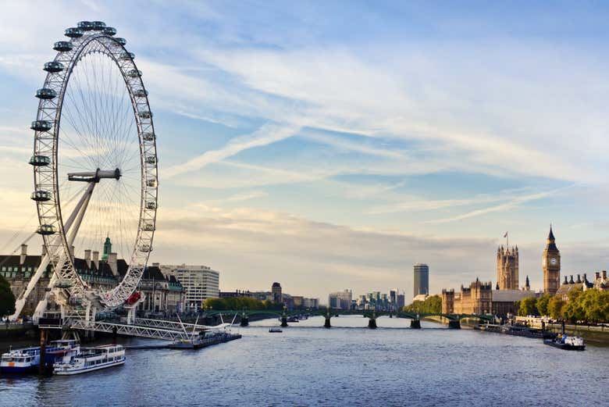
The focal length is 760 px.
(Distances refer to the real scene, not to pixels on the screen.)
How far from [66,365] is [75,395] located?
44.6 ft

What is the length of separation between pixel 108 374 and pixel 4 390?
48.3 feet

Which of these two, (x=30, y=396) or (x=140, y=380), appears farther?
(x=140, y=380)

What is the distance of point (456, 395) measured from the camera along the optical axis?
6938cm

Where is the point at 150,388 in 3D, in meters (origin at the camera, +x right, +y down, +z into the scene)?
(-14.05, 16.86, 68.94)

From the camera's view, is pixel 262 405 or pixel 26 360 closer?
pixel 262 405

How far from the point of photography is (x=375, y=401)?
64.8m

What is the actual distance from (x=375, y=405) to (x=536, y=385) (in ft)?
74.4

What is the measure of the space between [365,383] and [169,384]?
19779 mm

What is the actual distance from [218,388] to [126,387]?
8355mm

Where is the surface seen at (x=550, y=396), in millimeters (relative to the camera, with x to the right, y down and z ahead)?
(22618, 17764, 69688)

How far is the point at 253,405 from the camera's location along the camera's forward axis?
61469 mm

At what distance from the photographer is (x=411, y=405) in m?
63.6

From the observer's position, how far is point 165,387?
231ft

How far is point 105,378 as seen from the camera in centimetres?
7388

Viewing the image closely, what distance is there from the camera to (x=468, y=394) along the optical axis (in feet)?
229

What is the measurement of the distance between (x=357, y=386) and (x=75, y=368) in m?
28.1

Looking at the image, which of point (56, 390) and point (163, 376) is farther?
point (163, 376)

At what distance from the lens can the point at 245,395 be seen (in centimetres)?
6669

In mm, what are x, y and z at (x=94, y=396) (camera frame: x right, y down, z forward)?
(-17388, 15995, 62750)

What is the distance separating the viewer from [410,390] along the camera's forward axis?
238 ft
